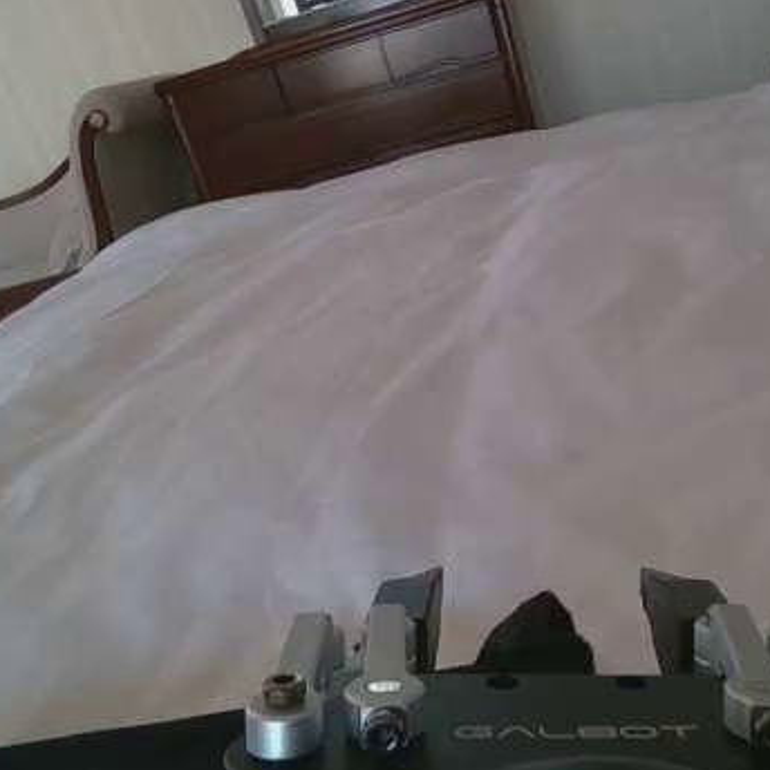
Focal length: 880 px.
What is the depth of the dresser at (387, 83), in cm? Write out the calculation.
Real size ≈ 112.9 cm
Edges: (182, 136), (516, 51)
Apparent size = √((516 − 182)² + (136 − 51)²) = 345 px
Distance = focal length × real size / apparent size = 880 × 112.9 / 345 = 288.0 cm
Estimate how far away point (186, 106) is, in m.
2.83
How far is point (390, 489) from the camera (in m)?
0.39
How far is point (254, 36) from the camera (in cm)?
313.8
